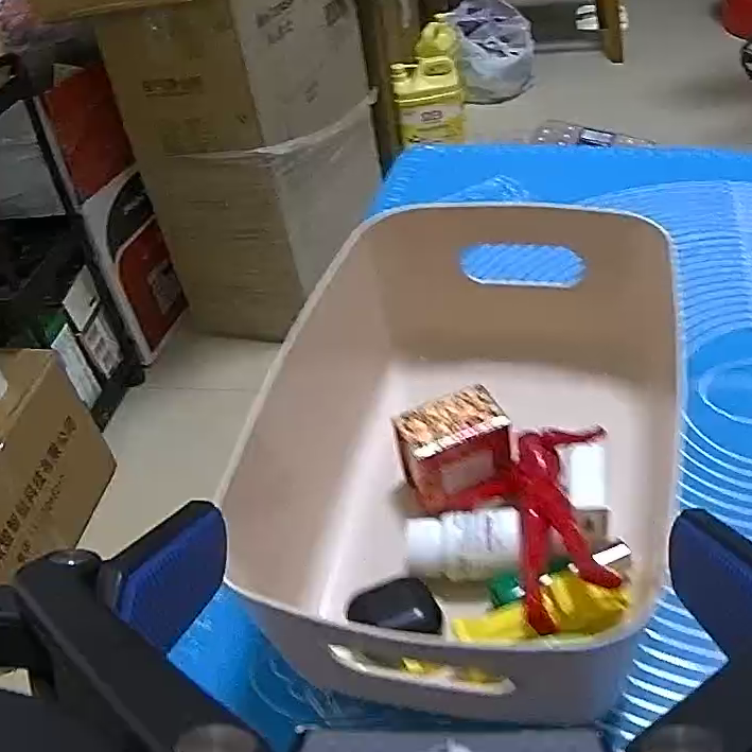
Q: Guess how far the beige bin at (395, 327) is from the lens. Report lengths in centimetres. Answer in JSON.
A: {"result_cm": 56.6}
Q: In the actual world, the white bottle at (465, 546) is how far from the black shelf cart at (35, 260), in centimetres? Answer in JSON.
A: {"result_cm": 92.5}
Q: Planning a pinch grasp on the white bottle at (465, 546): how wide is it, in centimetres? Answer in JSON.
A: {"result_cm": 3.8}
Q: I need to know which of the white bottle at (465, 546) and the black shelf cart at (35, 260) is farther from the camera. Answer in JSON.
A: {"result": "black shelf cart"}
